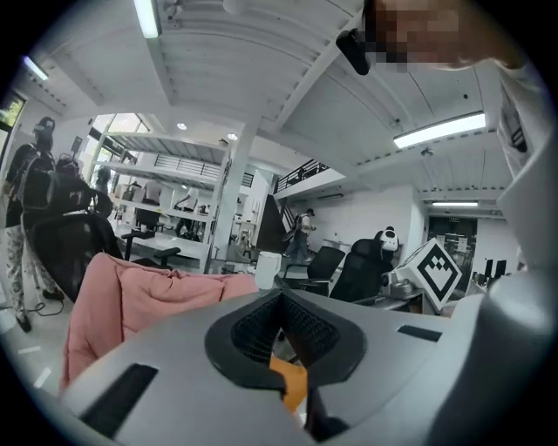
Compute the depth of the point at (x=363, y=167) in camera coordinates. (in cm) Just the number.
243.0
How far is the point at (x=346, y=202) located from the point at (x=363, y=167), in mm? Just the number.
1645
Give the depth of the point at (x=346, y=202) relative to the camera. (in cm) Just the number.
394.3
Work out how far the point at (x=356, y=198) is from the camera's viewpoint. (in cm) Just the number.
364.5
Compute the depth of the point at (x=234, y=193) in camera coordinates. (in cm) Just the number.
184.7
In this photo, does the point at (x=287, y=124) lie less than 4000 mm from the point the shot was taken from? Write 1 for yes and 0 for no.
1
